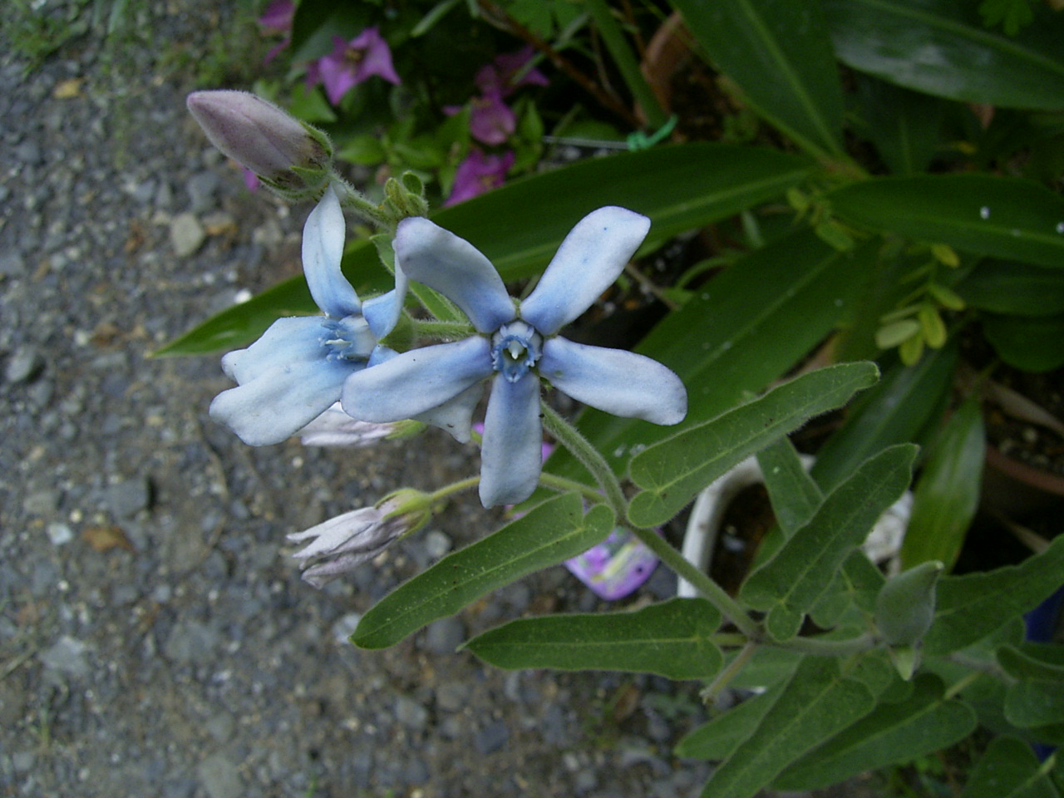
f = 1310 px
Which one is closer up, the pale blue flower @ (516, 348) or the green flower stem @ (644, 534)?
Answer: The pale blue flower.
How far back from the lens is the blue flower petal @ (416, 380), in centimeters? A rough figure will do.
Answer: 13 cm.
How about the pale blue flower @ (516, 348), does it exceed 5.1 cm across?
Answer: No.
